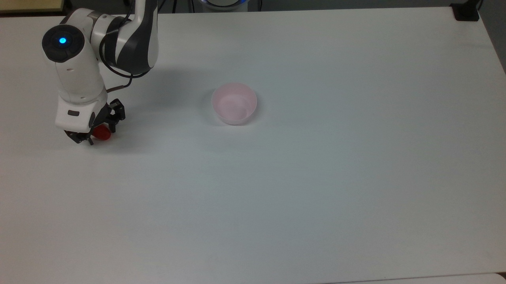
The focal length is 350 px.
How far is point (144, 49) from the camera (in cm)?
67.1
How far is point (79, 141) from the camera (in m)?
0.837
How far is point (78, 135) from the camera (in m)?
0.841
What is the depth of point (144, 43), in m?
0.668
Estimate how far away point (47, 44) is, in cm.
58.8
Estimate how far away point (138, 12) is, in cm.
66.6
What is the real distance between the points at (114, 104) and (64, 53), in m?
0.259
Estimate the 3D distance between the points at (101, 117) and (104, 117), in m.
0.009
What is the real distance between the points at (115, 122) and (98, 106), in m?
0.165
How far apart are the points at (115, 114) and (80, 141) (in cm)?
10.4
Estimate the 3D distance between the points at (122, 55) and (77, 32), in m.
0.087
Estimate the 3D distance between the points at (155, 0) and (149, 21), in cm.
4.3
